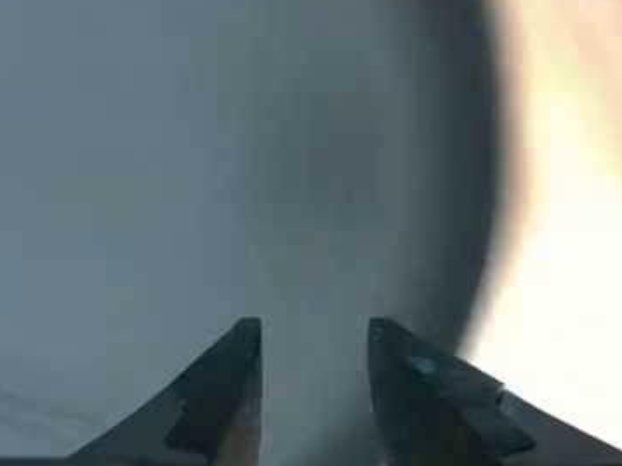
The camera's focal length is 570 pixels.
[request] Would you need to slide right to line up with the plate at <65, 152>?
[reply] no
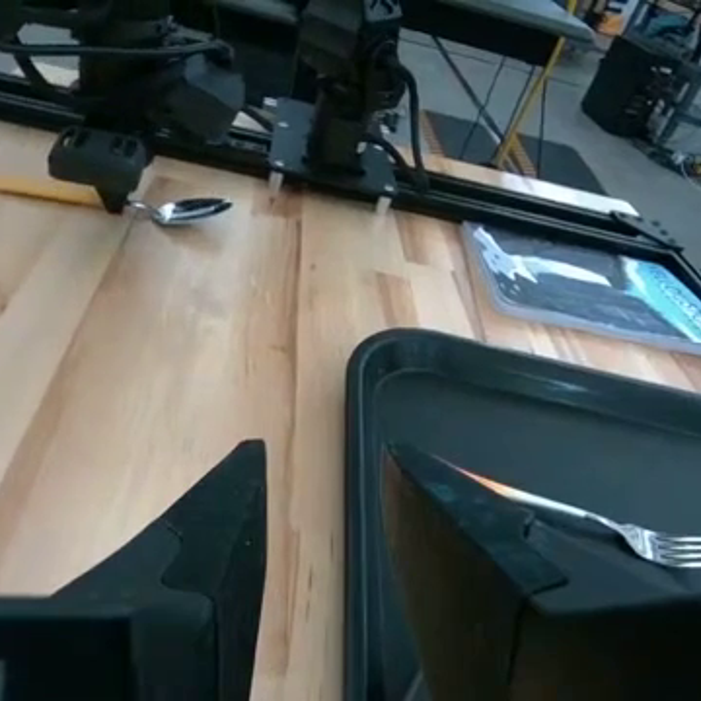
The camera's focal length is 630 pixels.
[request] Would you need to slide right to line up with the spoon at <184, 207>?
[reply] no
